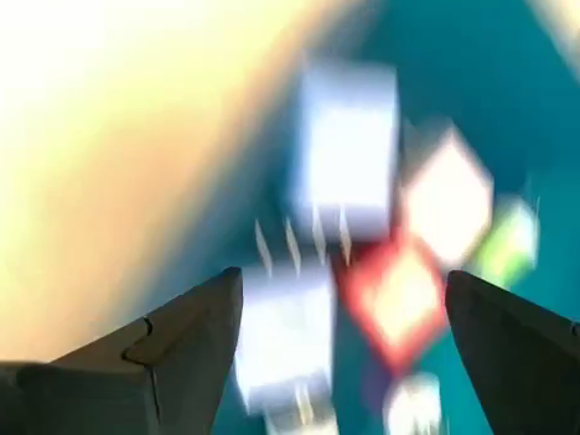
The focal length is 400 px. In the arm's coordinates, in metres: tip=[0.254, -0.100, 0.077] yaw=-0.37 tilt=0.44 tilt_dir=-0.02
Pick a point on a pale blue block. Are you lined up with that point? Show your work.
Pale blue block: at (342, 156)
Spot straight below the gripper: (252, 223)
Gap right in the picture ≈ 0.030 m
Gap up in the picture ≈ 0.031 m
Picture right, in the arm's axes = (cos(yaw), sin(yaw)) = (cos(-0.37), sin(-0.37)) = (0.932, -0.362)
Picture up, in the arm's axes = (-sin(yaw), cos(yaw)) = (0.362, 0.932)
Move = gap right × picture right + gap up × picture up = 0.030 × (0.932, -0.362) + 0.031 × (0.362, 0.932) = (0.039, 0.018) m
Target = tip + move = (0.254, -0.100) + (0.039, 0.018) = (0.293, -0.082) m
Length of the move = √(0.039² + 0.018²) = 0.043 m
Lined up (within 0.02 m)? 0.043 ≥ 0.02, so no
